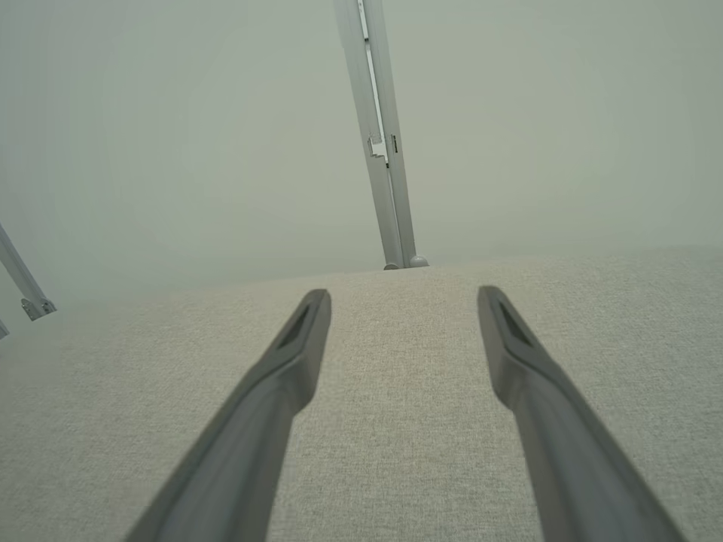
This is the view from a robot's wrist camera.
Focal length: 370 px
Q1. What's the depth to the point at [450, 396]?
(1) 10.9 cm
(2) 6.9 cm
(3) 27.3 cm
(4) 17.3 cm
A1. 3

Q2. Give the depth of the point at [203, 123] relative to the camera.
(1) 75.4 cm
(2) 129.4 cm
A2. 1

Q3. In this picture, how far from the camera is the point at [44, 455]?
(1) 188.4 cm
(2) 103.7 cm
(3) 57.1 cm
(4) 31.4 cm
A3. 4

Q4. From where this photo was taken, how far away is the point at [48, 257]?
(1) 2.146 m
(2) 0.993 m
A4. 2

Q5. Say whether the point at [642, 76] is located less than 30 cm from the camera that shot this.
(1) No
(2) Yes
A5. 1

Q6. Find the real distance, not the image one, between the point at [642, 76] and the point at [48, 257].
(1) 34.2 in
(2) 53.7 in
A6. 2

